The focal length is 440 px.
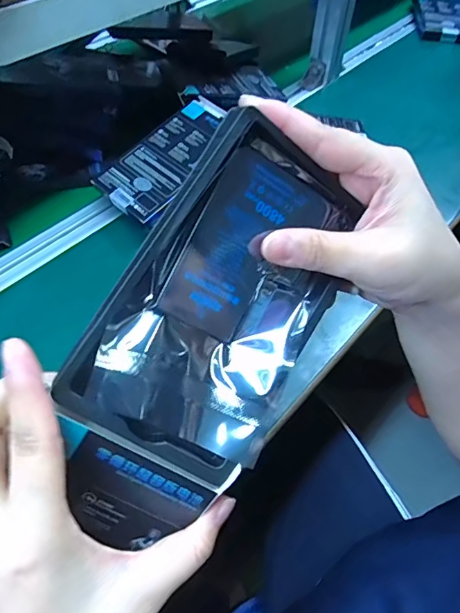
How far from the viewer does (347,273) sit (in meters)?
0.22

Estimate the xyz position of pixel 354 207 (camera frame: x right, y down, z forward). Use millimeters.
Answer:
(66, -53, 234)

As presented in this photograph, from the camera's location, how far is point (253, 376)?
216 millimetres

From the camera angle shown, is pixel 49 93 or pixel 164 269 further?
pixel 49 93

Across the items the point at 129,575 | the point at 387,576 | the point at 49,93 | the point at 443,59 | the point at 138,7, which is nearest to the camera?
the point at 129,575

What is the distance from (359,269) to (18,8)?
1.180 ft

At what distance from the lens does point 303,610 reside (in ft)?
0.97

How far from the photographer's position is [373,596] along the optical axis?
10.21 inches

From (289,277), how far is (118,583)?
0.529 feet

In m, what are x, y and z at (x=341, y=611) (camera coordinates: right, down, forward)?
(0.067, 0.184, 0.265)

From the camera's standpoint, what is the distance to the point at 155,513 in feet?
0.70

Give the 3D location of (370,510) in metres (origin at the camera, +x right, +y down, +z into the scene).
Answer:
(0.185, 0.268, 0.576)

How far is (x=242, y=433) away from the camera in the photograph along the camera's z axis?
215 mm

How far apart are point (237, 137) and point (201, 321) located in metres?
0.09

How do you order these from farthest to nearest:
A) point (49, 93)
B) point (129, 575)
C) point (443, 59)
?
point (443, 59) → point (49, 93) → point (129, 575)

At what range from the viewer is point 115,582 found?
7.43 inches

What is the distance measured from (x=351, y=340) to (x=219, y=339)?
243 mm

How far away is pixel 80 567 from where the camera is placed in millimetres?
181

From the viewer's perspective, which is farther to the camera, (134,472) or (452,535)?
(452,535)

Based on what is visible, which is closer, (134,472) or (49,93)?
(134,472)

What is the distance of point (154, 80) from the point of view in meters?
0.63

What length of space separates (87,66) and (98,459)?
1.903 feet

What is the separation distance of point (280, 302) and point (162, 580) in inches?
5.56
